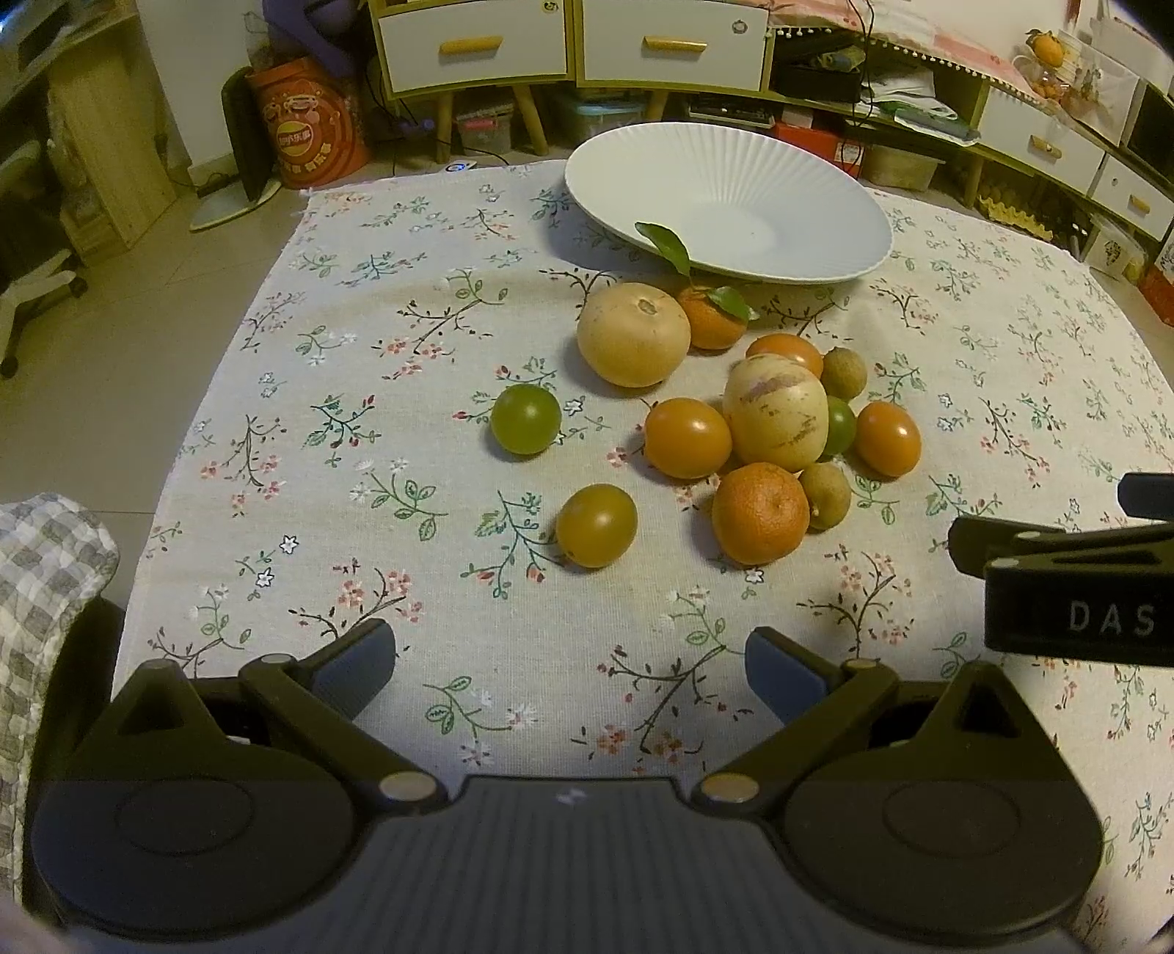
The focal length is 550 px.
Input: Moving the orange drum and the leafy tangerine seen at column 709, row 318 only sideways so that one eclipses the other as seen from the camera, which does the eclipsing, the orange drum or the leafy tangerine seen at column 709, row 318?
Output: the leafy tangerine
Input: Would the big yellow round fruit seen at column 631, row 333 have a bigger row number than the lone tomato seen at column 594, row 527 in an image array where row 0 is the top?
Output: no
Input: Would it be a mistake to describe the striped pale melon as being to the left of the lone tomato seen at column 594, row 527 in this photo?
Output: yes
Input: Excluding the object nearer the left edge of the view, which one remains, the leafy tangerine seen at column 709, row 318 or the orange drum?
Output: the leafy tangerine
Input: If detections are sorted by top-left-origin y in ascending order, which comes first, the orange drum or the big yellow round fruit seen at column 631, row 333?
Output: the orange drum
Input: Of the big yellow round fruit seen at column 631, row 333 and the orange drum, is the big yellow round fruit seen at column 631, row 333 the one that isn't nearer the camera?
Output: no
